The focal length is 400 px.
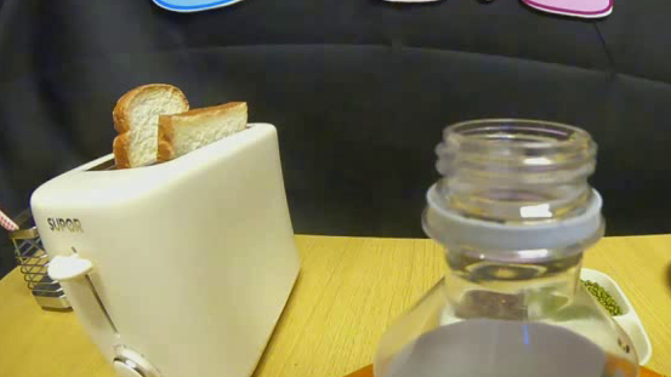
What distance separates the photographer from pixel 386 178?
0.544 m

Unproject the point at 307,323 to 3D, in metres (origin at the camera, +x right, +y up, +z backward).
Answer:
(-0.031, -0.123, -0.314)

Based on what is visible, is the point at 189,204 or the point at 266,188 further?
the point at 266,188

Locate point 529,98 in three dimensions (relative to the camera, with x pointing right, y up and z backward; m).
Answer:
(0.254, 0.144, -0.480)

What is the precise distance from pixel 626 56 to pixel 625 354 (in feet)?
1.874

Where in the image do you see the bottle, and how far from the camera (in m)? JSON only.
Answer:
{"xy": [506, 349], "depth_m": 0.072}

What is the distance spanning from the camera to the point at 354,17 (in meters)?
0.489

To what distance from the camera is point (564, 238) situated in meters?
0.062

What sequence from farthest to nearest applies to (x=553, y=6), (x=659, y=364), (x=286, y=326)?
1. (x=553, y=6)
2. (x=286, y=326)
3. (x=659, y=364)

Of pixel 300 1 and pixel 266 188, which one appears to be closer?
pixel 266 188

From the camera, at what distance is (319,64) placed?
1.686 ft

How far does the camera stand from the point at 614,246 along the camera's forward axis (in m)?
0.375

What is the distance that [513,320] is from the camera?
2.87 inches

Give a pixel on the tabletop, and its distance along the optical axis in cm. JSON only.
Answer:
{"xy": [329, 301], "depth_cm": 34.4}

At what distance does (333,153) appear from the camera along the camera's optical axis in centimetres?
54.5

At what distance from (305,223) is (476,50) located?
0.364 meters

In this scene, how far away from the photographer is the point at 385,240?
1.490 ft

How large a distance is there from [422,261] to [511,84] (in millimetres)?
298

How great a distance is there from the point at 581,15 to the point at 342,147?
399 millimetres
